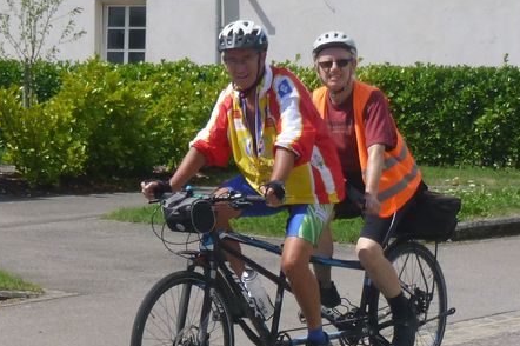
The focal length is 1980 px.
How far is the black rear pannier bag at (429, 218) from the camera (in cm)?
1000.6
